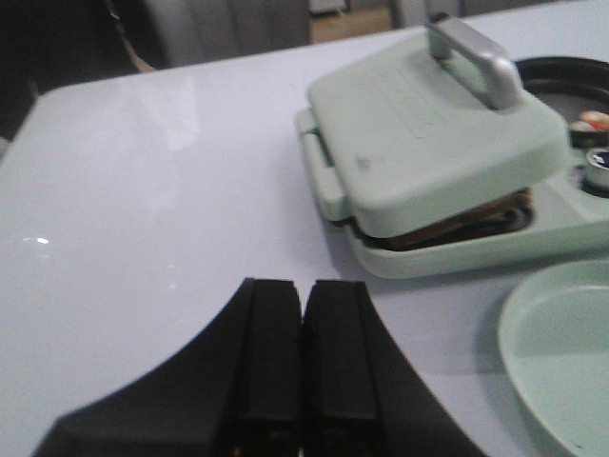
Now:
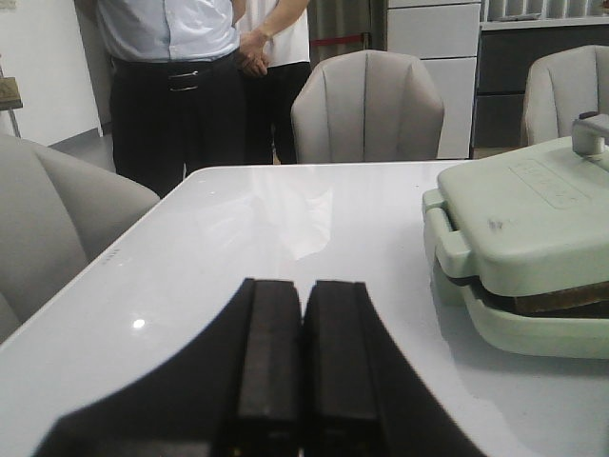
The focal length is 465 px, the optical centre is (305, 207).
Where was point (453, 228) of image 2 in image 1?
[328, 161]
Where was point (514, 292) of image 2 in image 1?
[387, 234]
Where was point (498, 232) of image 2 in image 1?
[366, 173]
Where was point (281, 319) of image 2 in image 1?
on the gripper
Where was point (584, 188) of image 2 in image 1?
[442, 107]
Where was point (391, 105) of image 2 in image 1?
out of view
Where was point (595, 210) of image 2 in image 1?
[451, 136]
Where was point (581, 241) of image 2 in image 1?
[441, 176]
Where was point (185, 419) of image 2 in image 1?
on the gripper
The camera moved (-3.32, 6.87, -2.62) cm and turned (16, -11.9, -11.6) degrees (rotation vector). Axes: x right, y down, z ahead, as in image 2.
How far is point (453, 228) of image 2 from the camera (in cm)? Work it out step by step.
Same point in image 1: (328, 161)
Lens distortion: small
With the camera's turn undone = (328, 161) rotated by (-16, 11.9, 11.6) degrees = (424, 308)
Disparity in y = 308 - 228 = 80 px
Pixels from centre = 308 - 207 = 101 px
Depth = (focal length * move down - pixels from centre * move ahead) / disparity = (465 * 6.87 - 101 * (-2.62)) / 80 = (3194.55 - (-264.62)) / 80 = 3459.17 / 80 = 43.2 cm
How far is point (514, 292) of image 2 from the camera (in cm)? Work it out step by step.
Same point in image 1: (387, 234)
Lens distortion: small
With the camera's turn undone = (387, 234) rotated by (-16, 11.9, 11.6) degrees = (478, 405)
Disparity in y = 405 - 292 = 113 px
Pixels from centre = 405 - 207 = 198 px
Depth = (focal length * move down - pixels from centre * move ahead) / disparity = (465 * 6.87 - 198 * (-2.62)) / 113 = (3194.55 - (-518.76)) / 113 = 3713.31 / 113 = 32.9 cm
